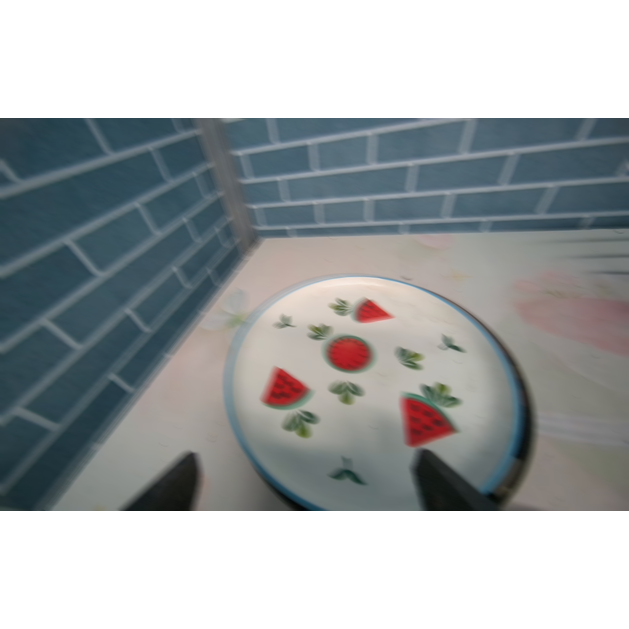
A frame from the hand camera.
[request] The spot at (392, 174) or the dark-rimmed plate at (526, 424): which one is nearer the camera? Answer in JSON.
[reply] {"answer": "dark-rimmed plate at (526, 424)"}
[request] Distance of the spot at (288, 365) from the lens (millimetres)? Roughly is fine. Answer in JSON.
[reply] {"answer_mm": 189}
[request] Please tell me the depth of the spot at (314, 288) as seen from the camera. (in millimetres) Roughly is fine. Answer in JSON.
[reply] {"answer_mm": 248}
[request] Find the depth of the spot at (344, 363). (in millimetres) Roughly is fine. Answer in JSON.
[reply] {"answer_mm": 184}
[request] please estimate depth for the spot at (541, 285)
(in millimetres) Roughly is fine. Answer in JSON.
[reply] {"answer_mm": 249}
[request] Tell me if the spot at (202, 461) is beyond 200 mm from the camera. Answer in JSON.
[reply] {"answer": false}
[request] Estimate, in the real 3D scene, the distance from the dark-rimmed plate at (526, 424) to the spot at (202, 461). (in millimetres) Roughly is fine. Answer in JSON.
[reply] {"answer_mm": 173}
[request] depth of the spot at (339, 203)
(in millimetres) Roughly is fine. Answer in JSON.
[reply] {"answer_mm": 394}
